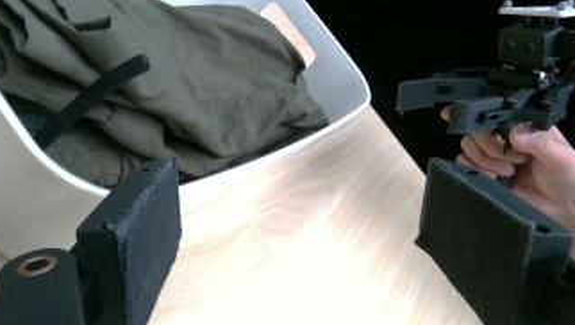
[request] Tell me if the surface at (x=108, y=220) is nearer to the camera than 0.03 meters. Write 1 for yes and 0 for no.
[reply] 0
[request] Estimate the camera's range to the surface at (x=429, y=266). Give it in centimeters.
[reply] 42.8 centimeters
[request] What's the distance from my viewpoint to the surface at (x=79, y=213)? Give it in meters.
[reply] 0.131 meters
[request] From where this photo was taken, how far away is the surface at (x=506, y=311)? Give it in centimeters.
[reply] 7.6 centimeters
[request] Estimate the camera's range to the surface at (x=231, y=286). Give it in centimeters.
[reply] 25.0 centimeters
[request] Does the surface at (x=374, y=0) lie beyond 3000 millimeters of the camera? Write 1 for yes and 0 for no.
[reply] 0
